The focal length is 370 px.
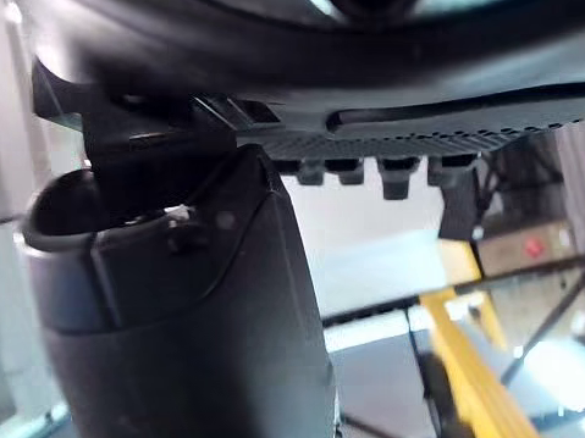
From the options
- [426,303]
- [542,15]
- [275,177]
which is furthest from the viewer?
[426,303]

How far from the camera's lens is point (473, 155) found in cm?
10.1

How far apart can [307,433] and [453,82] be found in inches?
2.77

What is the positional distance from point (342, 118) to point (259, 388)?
0.168 ft

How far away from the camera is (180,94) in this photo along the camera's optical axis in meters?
0.062

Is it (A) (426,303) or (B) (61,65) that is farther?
(A) (426,303)

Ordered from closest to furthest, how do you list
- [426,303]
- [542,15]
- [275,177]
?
[542,15] → [275,177] → [426,303]

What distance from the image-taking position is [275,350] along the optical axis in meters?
0.066

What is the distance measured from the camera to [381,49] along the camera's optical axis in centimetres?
5.5

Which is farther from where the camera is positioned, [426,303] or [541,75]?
[426,303]

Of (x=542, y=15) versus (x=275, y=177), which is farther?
(x=275, y=177)

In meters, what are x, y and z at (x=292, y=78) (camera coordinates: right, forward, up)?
(0.000, 0.059, 0.022)

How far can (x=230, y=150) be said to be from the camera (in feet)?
0.210

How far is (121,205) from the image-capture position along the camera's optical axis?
0.201 ft

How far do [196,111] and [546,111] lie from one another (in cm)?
6.6

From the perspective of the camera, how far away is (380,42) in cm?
5.5

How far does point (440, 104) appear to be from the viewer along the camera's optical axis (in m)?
0.065

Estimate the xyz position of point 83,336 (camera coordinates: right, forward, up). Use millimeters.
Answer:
(-28, 54, -16)

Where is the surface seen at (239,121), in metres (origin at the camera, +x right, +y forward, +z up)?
(-0.010, 0.071, 0.019)

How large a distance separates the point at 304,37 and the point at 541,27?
3.4 cm

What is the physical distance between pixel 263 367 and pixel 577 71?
2.85 inches

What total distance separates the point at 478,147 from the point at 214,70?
66 millimetres

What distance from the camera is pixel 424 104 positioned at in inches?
2.52
